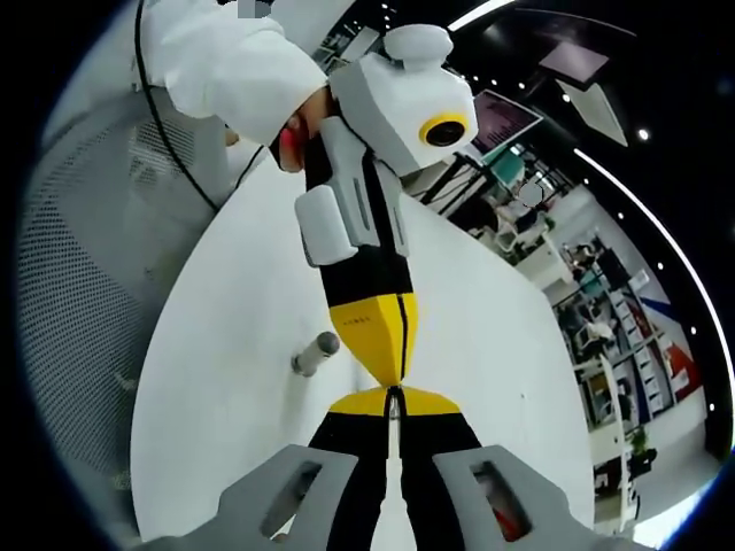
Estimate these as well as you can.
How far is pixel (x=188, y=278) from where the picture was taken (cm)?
18.8 centimetres
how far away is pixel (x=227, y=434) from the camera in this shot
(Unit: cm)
13.8 centimetres
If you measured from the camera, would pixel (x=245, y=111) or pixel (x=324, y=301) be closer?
pixel (x=245, y=111)
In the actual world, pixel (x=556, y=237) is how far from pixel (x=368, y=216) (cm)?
621.3 centimetres
